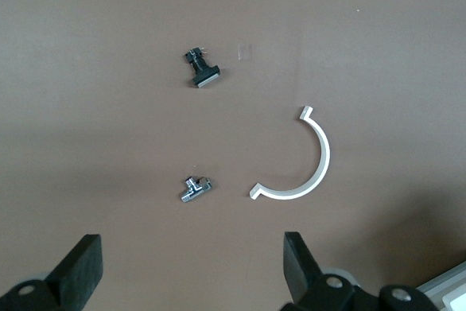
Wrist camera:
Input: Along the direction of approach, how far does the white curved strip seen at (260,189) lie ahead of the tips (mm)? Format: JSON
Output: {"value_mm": 387}
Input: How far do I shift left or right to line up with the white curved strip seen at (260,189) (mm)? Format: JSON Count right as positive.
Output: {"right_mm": 94}
